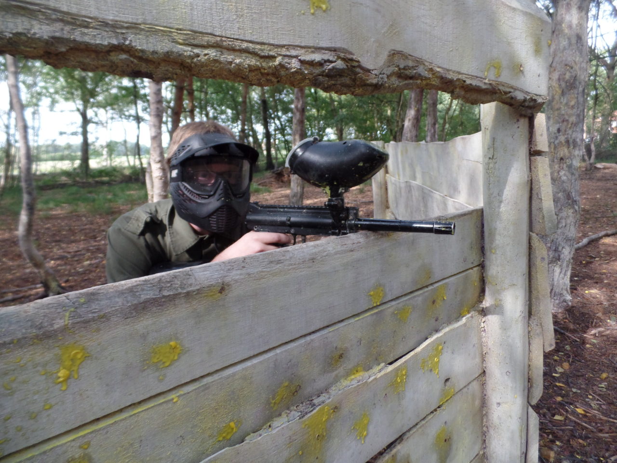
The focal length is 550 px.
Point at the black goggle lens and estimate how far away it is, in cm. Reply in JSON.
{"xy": [215, 172], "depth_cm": 157.4}
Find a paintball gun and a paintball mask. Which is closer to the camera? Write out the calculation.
Paintball gun: at (335, 183), depth ≈ 120.2 cm
Paintball mask: at (211, 181), depth ≈ 156.1 cm
Comparison: 120.2 < 156.1
Answer: paintball gun
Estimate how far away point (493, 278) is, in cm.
149.4
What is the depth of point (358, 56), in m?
1.045
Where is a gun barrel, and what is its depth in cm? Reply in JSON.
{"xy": [401, 226], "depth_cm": 113.4}
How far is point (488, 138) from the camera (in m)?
1.489
